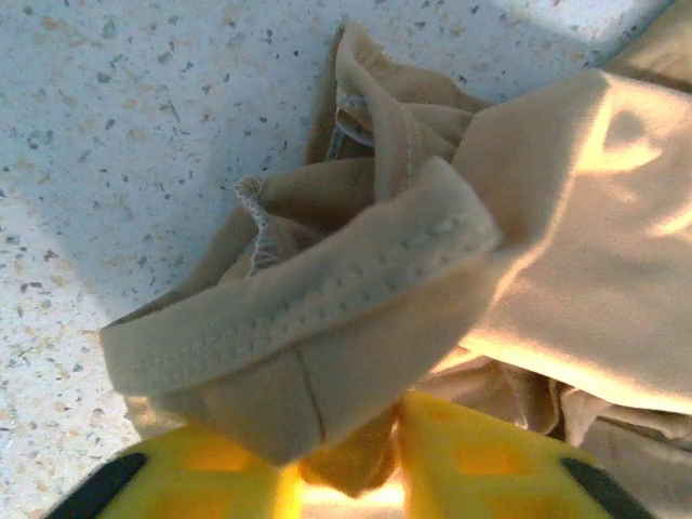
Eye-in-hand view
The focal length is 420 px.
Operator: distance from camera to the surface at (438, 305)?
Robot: Somewhere near 7.0 cm.
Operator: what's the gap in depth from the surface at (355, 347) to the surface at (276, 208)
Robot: 3.0 cm behind.
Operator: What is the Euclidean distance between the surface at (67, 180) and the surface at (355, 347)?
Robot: Straight line: 9.3 cm.
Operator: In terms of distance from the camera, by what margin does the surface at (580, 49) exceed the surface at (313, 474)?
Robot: The surface at (580, 49) sits 4.3 cm further back.
